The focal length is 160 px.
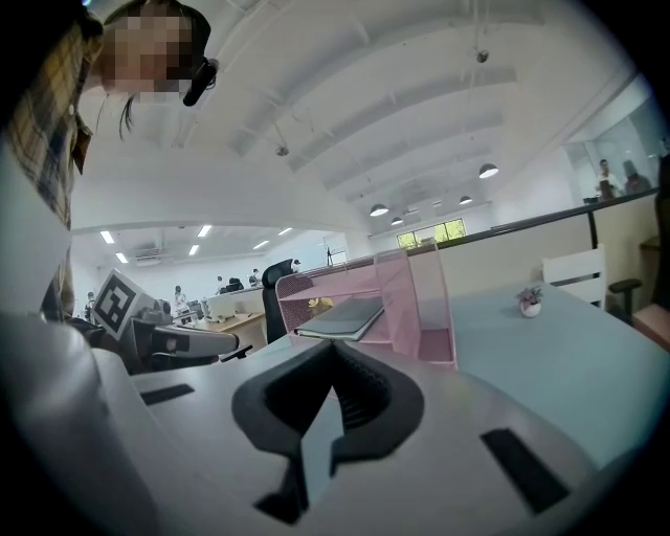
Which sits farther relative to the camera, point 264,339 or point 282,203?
point 282,203

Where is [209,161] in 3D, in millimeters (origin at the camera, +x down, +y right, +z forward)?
(-1764, -2168, 2005)

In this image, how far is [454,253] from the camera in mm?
603

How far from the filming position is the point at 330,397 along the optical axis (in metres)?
0.280

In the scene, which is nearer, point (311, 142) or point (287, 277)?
point (287, 277)

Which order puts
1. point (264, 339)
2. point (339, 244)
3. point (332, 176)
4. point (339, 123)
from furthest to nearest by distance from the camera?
point (339, 244) > point (332, 176) > point (339, 123) > point (264, 339)

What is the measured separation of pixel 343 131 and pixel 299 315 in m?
3.582

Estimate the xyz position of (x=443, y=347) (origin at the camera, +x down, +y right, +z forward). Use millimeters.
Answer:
(219, 284, 341)

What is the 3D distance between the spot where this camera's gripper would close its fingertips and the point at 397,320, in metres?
0.171

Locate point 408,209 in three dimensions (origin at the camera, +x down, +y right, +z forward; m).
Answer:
(-1.976, 2.664, 5.304)

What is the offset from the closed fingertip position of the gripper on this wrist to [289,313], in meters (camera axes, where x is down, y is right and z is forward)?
(0.058, -0.097, 0.231)

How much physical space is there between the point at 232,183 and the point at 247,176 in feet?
1.161

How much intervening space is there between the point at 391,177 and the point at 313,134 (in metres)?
2.524

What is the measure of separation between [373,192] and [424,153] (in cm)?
180.7

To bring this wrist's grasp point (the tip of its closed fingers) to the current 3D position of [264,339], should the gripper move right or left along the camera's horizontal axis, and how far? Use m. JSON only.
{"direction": "left", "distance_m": 0.671}

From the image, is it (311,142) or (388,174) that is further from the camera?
(388,174)

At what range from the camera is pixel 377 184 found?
4333 mm

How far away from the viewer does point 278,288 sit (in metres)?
0.331

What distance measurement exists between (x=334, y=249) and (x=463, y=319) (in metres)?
5.050

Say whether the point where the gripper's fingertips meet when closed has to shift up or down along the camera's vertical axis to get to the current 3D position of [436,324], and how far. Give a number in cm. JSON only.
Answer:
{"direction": "down", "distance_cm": 14.2}

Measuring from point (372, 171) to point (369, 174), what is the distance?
0.129 meters

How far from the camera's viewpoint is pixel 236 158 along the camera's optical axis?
93.65 inches

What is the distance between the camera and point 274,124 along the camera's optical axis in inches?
76.25

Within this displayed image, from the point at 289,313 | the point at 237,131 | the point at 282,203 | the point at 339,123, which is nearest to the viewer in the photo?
the point at 289,313

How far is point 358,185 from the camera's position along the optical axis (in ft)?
13.918

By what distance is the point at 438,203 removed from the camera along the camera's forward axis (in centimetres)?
472.3

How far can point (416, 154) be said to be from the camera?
10.501ft
